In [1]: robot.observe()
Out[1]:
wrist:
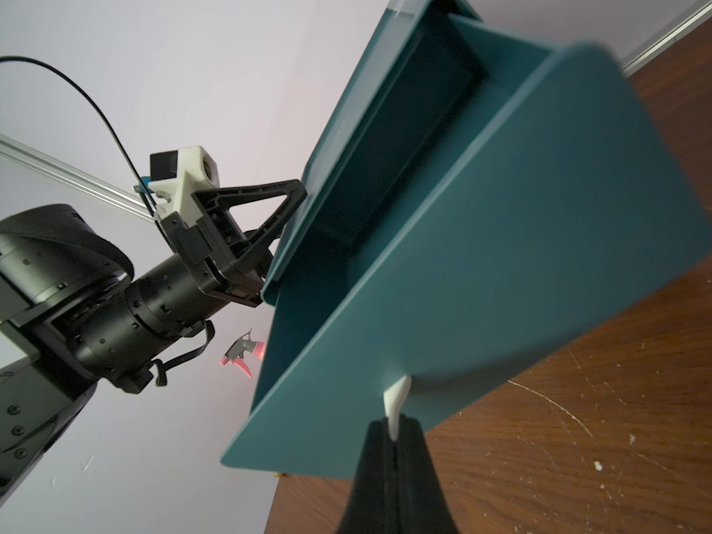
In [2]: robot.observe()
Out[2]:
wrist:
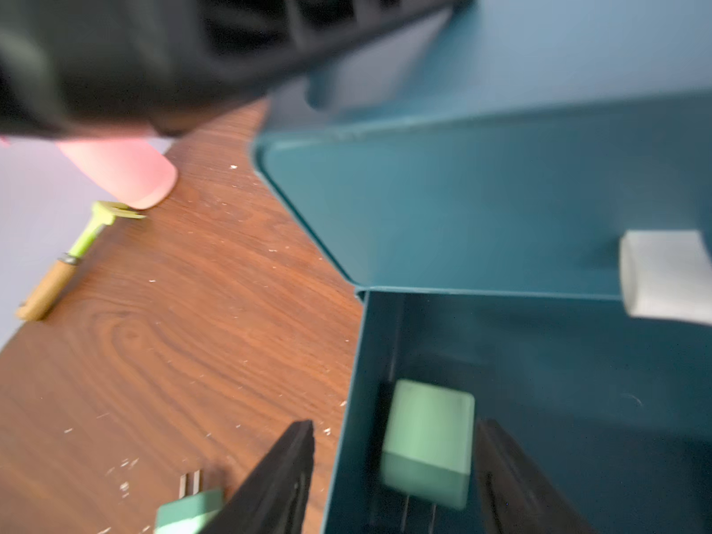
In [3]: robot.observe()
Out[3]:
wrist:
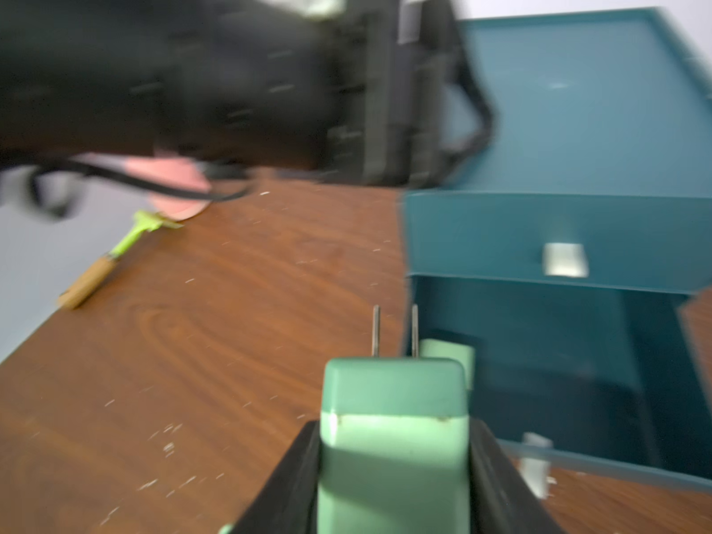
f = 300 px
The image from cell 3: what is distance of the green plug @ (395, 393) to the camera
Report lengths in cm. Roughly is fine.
8
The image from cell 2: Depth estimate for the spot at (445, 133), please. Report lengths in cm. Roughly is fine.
6
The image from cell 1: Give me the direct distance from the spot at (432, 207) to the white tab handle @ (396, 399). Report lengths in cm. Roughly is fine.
6
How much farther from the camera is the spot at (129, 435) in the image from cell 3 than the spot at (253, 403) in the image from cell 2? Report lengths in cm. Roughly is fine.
7
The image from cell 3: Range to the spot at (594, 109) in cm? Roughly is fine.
18
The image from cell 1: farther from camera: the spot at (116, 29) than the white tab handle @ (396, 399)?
Yes
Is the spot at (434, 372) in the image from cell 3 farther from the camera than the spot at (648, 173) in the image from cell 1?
Yes
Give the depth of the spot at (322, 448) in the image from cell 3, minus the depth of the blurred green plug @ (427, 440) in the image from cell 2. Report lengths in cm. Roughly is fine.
-6
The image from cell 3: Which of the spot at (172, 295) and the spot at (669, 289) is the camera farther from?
spot at (172, 295)
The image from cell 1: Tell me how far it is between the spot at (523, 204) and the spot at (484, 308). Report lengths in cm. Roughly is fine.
3
